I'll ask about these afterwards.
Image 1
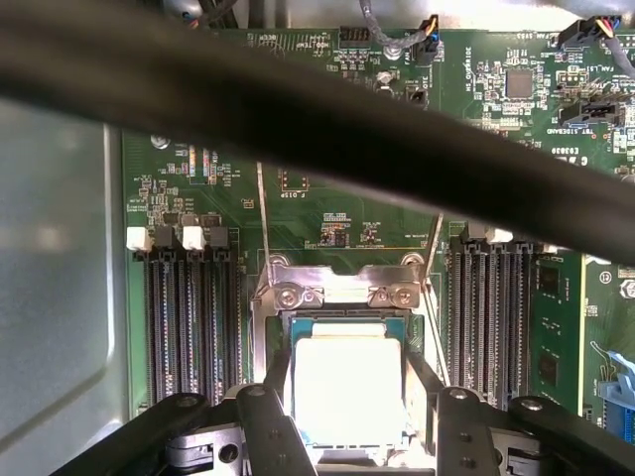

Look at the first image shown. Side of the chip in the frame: right.
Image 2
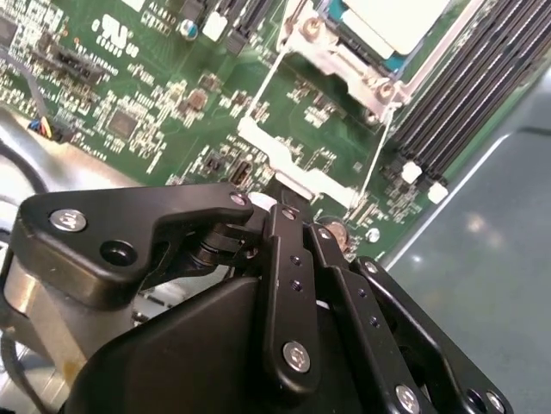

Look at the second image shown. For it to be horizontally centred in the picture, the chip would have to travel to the right.
